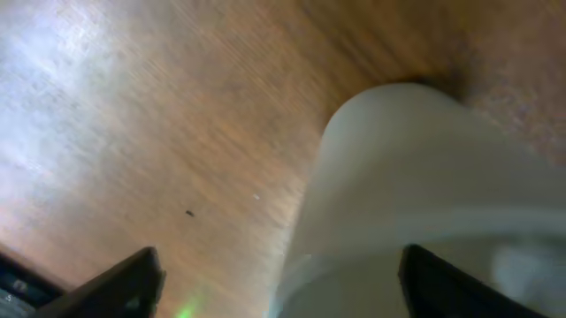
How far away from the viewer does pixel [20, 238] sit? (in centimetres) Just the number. 23.2
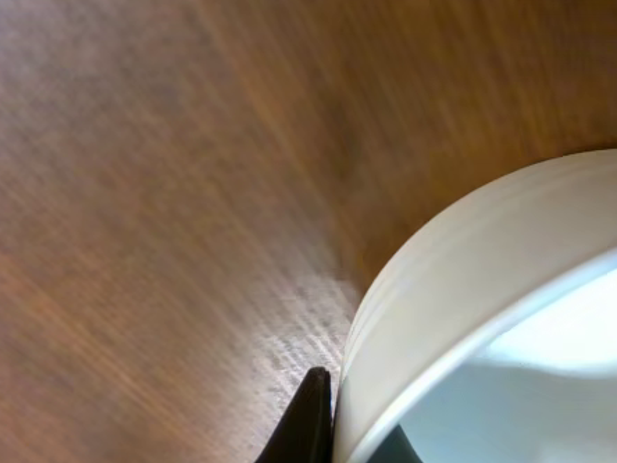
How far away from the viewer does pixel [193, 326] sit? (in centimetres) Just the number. 11.6
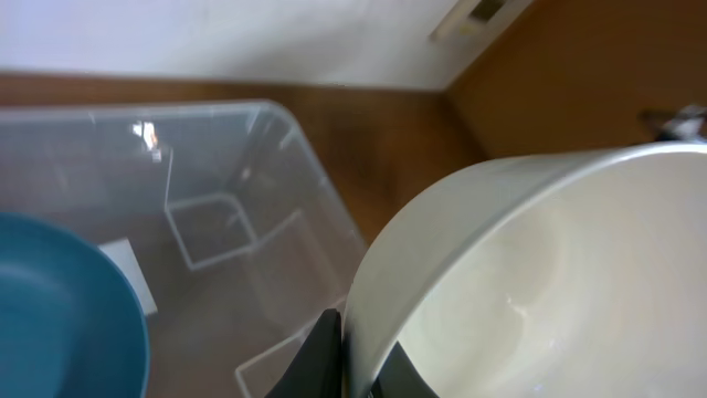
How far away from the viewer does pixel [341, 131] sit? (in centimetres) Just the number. 58.4
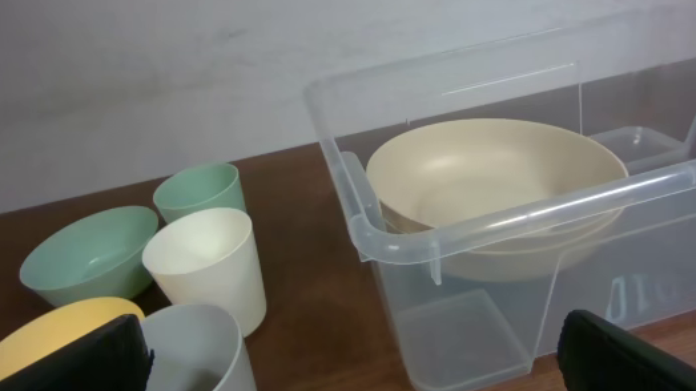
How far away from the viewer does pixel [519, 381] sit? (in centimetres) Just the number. 26.7
